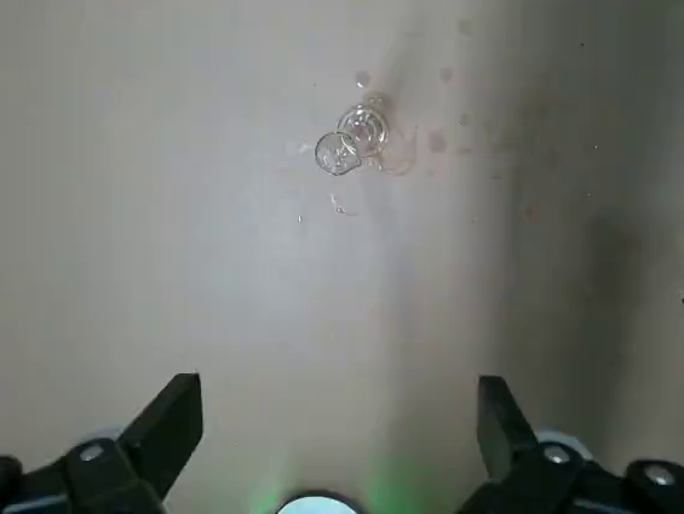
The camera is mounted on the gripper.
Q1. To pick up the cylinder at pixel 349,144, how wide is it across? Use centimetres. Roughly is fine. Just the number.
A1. 6

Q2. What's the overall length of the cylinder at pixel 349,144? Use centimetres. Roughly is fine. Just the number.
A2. 9

